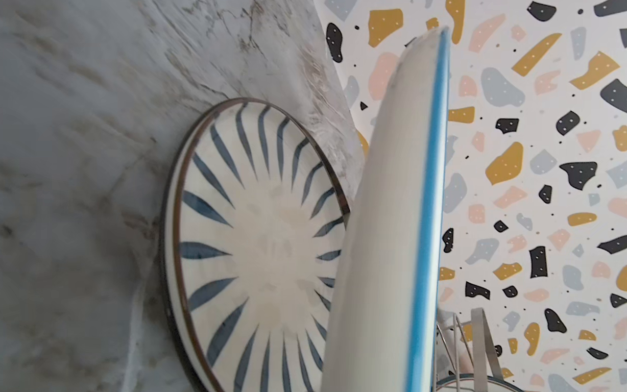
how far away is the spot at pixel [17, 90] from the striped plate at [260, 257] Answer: Around 0.139 meters
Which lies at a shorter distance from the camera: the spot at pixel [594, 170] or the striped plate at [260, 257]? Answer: The striped plate at [260, 257]
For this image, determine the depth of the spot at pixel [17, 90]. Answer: Around 0.152 meters
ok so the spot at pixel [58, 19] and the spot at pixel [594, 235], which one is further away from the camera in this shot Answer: The spot at pixel [594, 235]
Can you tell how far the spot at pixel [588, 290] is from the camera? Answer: Around 0.486 meters
